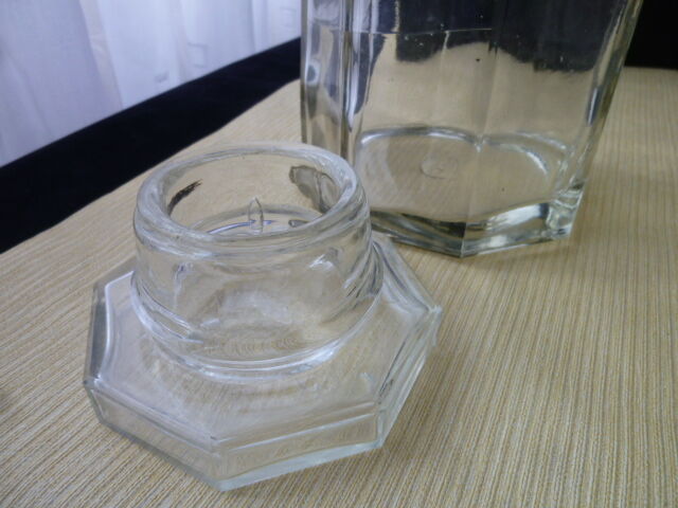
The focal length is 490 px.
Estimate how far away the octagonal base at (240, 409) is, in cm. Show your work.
Endpoints: (83, 378), (434, 342)
True size ~ 12.5 cm
Apparent size = sqrt((434 - 83)**2 + (378 - 342)**2) = 353 px
Distance from the camera = focal length * true size / apparent size = 490 * 12.5 / 353 = 17.4 cm
